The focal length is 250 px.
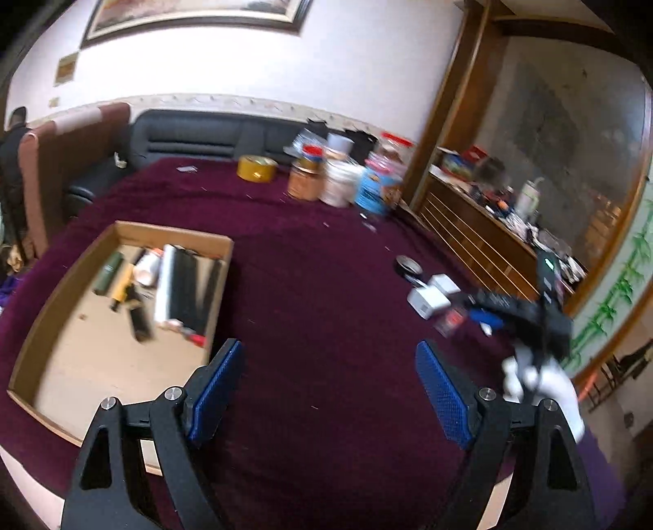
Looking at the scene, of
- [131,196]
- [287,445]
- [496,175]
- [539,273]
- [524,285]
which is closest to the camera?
[287,445]

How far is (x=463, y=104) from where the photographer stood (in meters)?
1.146

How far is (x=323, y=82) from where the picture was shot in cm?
136.7

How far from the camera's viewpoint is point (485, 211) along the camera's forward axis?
3.269 feet

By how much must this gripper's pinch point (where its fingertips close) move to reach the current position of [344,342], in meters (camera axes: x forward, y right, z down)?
(0.162, 0.020, 0.046)

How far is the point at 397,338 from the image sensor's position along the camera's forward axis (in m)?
0.322

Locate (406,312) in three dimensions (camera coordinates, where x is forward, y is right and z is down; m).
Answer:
(0.372, 0.121, 0.057)

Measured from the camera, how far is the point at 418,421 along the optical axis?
22.7 cm

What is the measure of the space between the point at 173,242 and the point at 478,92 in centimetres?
182.6

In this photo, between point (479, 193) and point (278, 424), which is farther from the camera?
point (479, 193)

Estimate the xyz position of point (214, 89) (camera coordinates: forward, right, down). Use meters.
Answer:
(1.223, -0.767, -1.261)

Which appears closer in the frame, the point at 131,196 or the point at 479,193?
the point at 131,196

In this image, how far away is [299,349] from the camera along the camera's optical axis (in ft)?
0.872

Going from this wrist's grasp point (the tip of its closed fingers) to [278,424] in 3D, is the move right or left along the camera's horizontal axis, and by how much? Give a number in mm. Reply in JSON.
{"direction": "left", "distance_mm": 43}

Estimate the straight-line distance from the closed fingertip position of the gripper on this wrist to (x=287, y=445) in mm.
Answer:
125

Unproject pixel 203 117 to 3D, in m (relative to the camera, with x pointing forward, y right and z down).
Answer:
(1.197, -0.776, -0.988)

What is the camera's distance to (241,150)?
1327 mm

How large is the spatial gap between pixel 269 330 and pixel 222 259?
0.431 feet

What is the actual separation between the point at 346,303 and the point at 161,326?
0.789 ft

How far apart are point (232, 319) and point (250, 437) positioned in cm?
13.6

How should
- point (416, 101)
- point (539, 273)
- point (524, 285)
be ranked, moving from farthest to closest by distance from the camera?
point (416, 101) → point (524, 285) → point (539, 273)

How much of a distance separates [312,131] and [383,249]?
4.294 ft

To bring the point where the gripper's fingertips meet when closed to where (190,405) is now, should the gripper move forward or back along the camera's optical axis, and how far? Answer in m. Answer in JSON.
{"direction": "back", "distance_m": 0.067}

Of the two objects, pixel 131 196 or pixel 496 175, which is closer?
pixel 131 196

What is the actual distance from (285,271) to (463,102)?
163.0 centimetres

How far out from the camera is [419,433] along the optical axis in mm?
214

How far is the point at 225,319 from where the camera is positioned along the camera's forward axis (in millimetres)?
265
